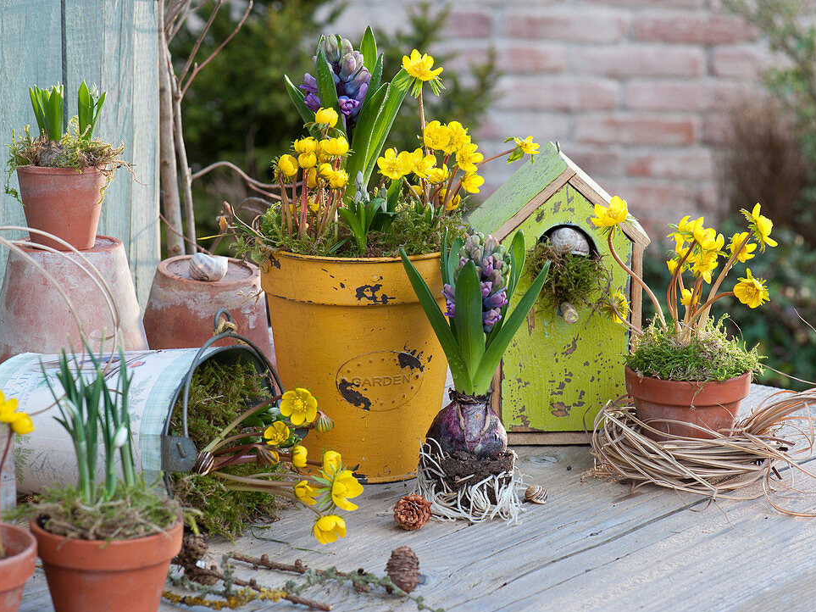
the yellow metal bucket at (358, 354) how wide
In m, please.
0.145
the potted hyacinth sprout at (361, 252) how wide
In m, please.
0.179
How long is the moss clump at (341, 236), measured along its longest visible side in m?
0.187
